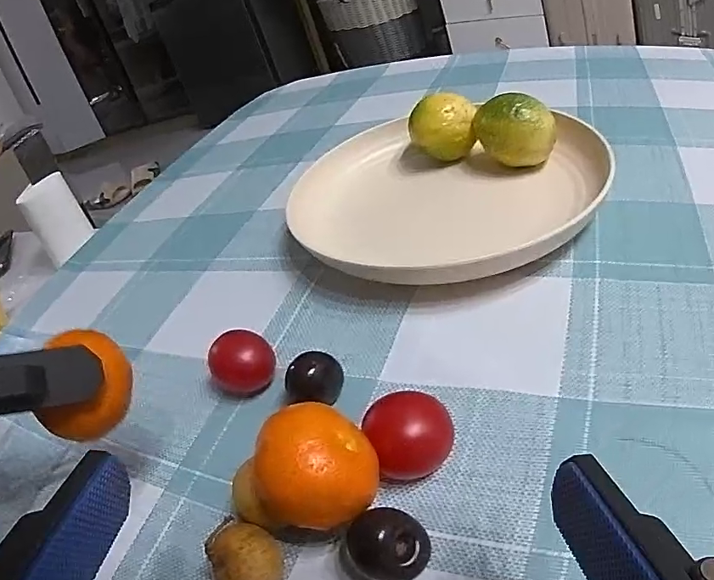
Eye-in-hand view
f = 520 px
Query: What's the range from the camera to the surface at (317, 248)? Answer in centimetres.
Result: 27.7 centimetres.
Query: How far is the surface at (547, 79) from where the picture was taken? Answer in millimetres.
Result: 465 millimetres.
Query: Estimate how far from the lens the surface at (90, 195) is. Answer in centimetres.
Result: 228.4 centimetres.
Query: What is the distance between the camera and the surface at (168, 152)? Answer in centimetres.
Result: 234.3 centimetres.
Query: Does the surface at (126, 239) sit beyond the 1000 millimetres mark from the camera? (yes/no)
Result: No.
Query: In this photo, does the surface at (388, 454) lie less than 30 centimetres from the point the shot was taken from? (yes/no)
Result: Yes.
